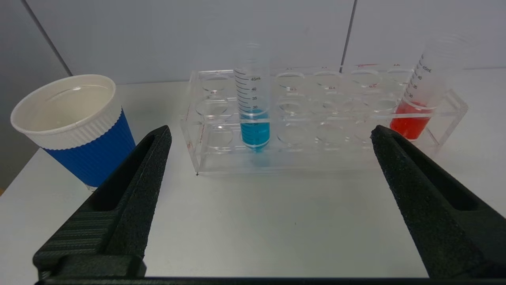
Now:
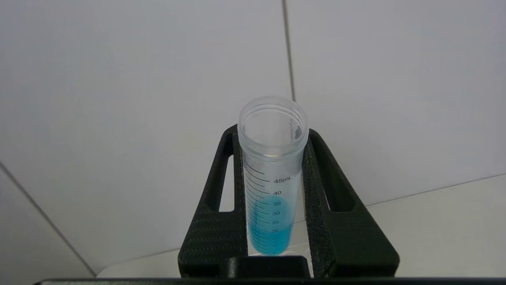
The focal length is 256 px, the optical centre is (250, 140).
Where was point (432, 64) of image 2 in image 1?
out of view
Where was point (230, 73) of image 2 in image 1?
out of view
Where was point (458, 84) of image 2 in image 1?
out of view
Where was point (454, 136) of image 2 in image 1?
out of view
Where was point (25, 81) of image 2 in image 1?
out of view
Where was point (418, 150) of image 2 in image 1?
out of view
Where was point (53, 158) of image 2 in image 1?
out of view
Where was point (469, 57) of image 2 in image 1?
out of view
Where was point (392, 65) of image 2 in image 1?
out of view
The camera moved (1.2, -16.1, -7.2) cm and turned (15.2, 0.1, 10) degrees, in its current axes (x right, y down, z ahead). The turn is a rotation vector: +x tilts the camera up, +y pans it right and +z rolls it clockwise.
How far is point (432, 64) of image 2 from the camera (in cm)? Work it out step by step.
Same point in image 1: out of view, so can't triangulate
Depth by eye: about 35.4 cm
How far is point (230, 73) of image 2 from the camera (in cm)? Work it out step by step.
Same point in image 1: out of view, so can't triangulate
Depth by eye: about 32.6 cm
